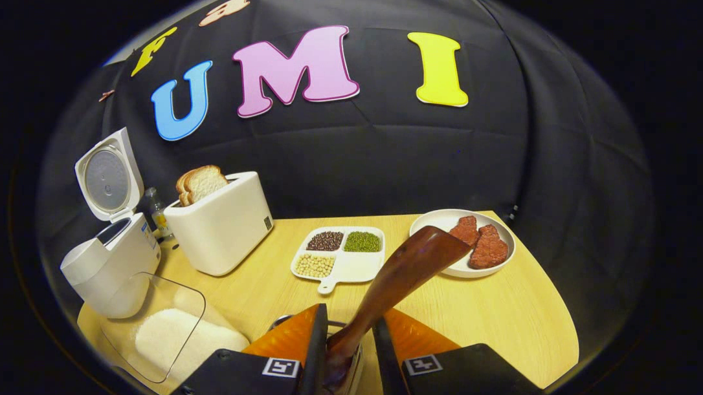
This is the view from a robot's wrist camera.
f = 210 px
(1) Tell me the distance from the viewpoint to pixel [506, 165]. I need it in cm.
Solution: 50.1 cm
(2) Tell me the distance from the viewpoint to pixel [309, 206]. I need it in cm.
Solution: 58.5 cm
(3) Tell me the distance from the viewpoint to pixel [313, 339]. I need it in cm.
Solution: 8.6 cm
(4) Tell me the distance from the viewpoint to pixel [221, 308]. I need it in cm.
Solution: 23.4 cm
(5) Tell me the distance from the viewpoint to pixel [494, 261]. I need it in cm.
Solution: 24.7 cm
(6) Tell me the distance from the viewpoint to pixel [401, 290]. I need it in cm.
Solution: 8.5 cm
